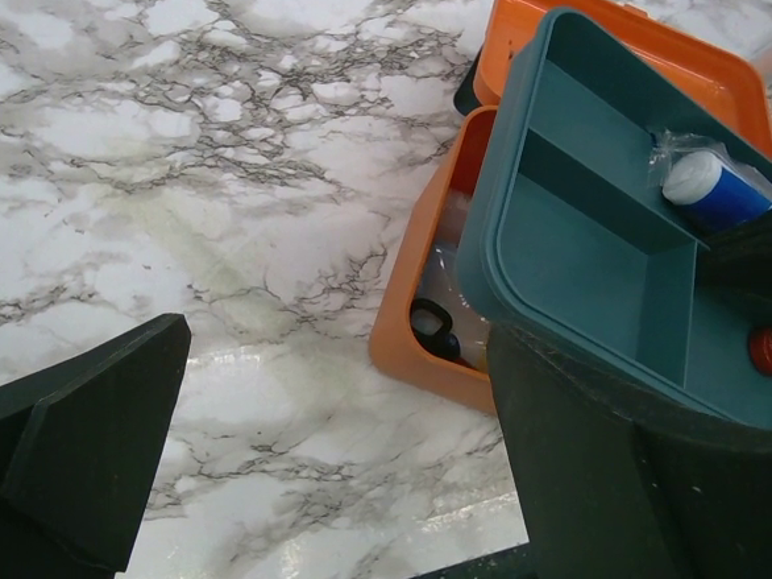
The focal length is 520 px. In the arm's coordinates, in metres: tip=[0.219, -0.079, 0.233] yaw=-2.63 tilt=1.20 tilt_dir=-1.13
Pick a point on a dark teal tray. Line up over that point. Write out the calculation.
Dark teal tray: pixel (577, 255)
Going straight down, the gripper lands at: (289, 394)
Offset right in the image ≈ 0.120 m
Offset up in the image ≈ 0.050 m
Image right, in the arm's axes = (cos(yaw), sin(yaw)) = (cos(-2.63), sin(-2.63)) = (-0.872, -0.490)
Image up, in the arm's axes = (-sin(yaw), cos(yaw)) = (0.490, -0.872)
Move = offset right × image right + offset up × image up = 0.120 × (-0.872, -0.490) + 0.050 × (0.490, -0.872) = (-0.080, -0.102) m
Goal = tip + move = (0.219, -0.079) + (-0.080, -0.102) = (0.139, -0.181) m
Length of the move = √((-0.080)² + (-0.102)²) = 0.130 m
Lined up before the move (within 0.02 m)? 0.130 ≥ 0.02, so no
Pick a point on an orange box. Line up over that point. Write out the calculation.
Orange box: pixel (436, 371)
Going straight down, the gripper lands at: (289, 394)
Offset right in the image ≈ 0.073 m
Offset up in the image ≈ 0.005 m
Image right, in the arm's axes = (cos(yaw), sin(yaw)) = (cos(-2.63), sin(-2.63)) = (-0.872, -0.490)
Image up, in the arm's axes = (-sin(yaw), cos(yaw)) = (0.490, -0.872)
Move = offset right × image right + offset up × image up = 0.073 × (-0.872, -0.490) + 0.005 × (0.490, -0.872) = (-0.061, -0.040) m
Goal = tip + move = (0.219, -0.079) + (-0.061, -0.040) = (0.158, -0.119) m
Length of the move = √((-0.061)² + (-0.040)²) = 0.073 m
Lined up before the move (within 0.02 m)? 0.073 ≥ 0.02, so no
